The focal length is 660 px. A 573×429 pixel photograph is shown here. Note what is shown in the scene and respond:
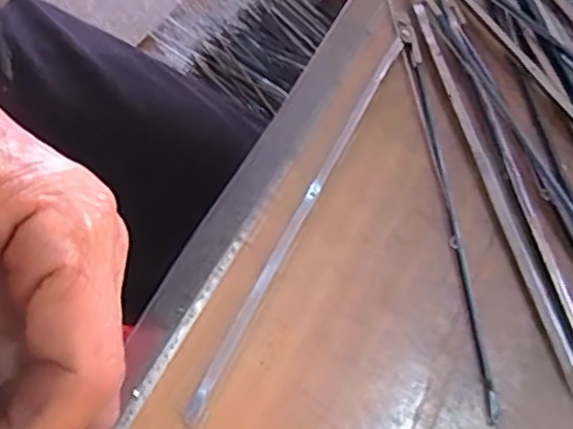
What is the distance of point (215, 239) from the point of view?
0.244 metres

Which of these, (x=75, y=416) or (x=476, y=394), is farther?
(x=476, y=394)

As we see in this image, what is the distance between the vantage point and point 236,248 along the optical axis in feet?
0.802

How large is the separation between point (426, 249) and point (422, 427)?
0.212ft

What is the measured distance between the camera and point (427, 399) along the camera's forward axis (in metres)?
0.223

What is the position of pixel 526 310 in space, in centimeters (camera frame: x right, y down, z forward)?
(8.6, 3.4, 24.0)

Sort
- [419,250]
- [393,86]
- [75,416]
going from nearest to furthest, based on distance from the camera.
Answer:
[75,416], [419,250], [393,86]

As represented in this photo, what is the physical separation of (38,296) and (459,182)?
16.7 centimetres

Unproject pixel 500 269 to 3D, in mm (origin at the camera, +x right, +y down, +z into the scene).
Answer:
(79, 20, 247)

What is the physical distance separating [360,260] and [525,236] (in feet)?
0.203

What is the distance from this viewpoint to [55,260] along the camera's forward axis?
158 millimetres

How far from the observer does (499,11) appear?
0.291m

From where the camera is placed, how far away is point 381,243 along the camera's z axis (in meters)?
0.251

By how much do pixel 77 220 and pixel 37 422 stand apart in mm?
48

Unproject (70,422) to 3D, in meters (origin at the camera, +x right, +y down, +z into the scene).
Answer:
(-0.051, 0.049, 0.157)

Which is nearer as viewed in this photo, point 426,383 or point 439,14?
point 426,383

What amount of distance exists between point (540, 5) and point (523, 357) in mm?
157

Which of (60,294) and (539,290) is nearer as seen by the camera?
(60,294)

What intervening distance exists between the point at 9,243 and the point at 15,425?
0.043 m

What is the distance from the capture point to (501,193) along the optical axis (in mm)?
258

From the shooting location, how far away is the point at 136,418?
8.51 inches

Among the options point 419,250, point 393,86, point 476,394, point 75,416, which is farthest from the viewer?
point 393,86

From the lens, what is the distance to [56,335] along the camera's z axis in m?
0.156
